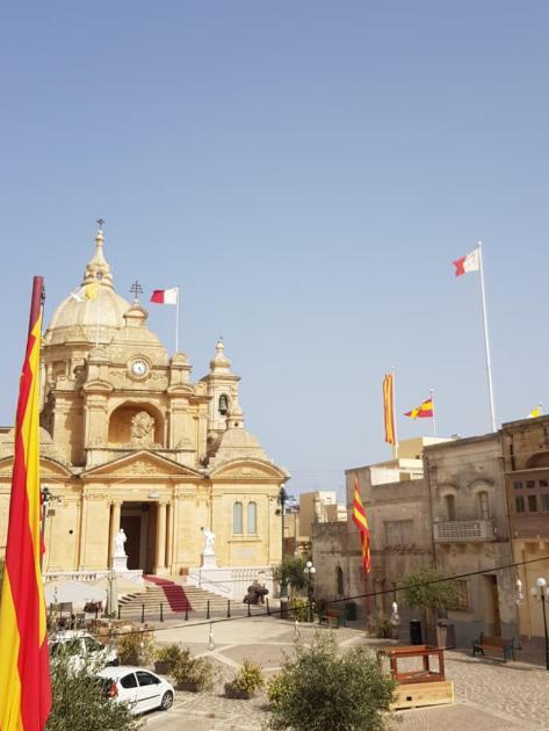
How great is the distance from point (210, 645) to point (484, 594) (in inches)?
480

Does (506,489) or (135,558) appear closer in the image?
(506,489)

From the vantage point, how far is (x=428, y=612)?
3240cm

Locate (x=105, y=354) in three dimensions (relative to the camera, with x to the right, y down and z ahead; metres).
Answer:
(-13.00, -0.85, 58.71)

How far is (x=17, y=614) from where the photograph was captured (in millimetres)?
6832

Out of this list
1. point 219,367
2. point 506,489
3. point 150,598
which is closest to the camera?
point 506,489

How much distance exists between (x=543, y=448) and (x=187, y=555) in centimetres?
3056

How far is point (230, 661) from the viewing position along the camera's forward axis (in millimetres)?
30102

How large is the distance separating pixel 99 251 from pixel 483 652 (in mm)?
53881

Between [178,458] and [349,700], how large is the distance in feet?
137

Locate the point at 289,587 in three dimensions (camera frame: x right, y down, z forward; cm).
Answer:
(103, 1471, 5065)

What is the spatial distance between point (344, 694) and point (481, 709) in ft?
30.9

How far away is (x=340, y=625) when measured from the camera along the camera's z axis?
3921 centimetres

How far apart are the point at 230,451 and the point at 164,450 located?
5.00m

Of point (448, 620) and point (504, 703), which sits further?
point (448, 620)

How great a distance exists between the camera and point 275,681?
17.3 m

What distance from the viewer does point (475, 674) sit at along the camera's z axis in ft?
86.9

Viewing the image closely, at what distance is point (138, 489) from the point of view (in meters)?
54.0

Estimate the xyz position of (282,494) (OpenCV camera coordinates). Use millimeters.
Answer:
(657, 10034, 59016)

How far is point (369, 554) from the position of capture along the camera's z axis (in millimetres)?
40493

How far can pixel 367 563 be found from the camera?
3567cm

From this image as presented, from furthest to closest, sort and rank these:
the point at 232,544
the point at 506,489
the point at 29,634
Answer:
the point at 232,544, the point at 506,489, the point at 29,634
